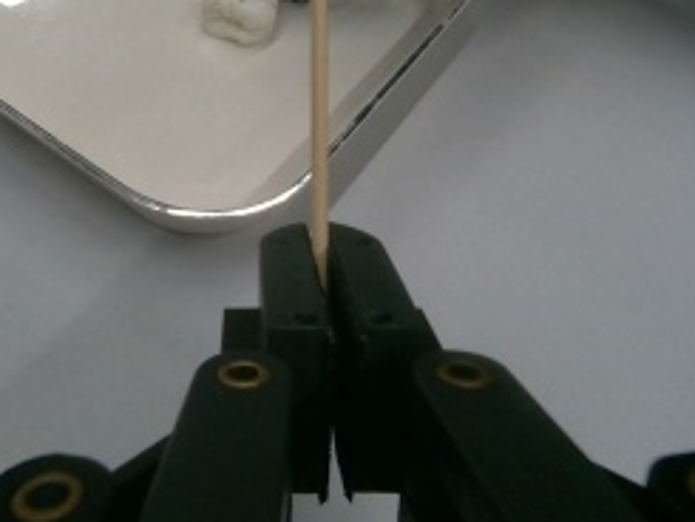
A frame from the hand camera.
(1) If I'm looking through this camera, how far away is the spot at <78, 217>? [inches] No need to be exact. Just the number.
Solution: 6
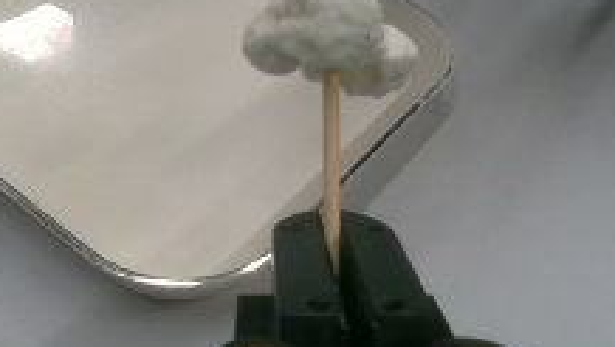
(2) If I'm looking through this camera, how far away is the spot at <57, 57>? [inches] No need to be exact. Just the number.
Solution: 8
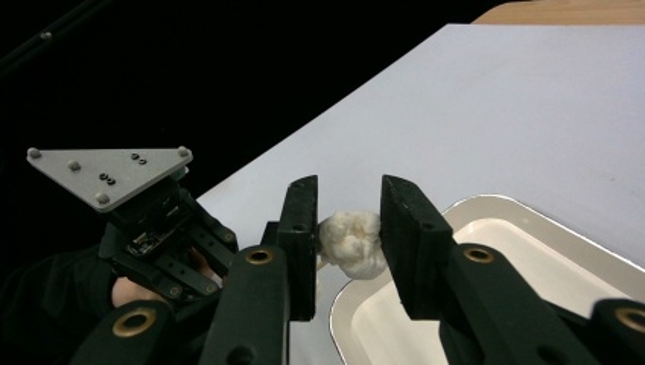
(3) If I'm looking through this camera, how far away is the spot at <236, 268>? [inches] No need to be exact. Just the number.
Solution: 3
